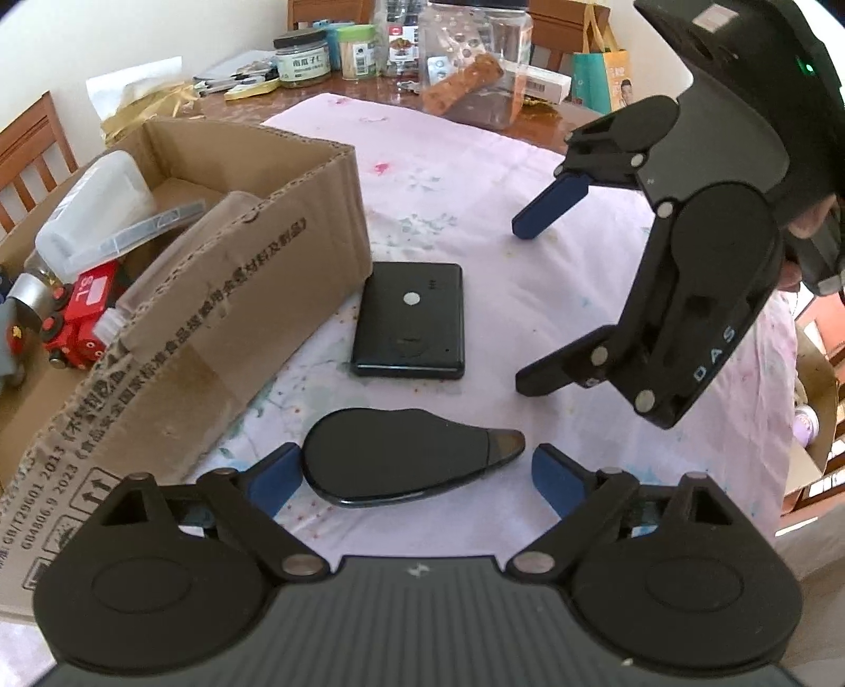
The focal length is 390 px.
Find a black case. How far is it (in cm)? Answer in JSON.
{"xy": [400, 340], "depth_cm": 17.4}
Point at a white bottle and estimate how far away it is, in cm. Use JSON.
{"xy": [110, 196], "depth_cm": 16.9}
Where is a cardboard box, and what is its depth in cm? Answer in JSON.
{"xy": [191, 356], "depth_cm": 11.8}
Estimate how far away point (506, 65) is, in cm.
27.4
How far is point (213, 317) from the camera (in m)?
0.120
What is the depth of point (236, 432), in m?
0.158
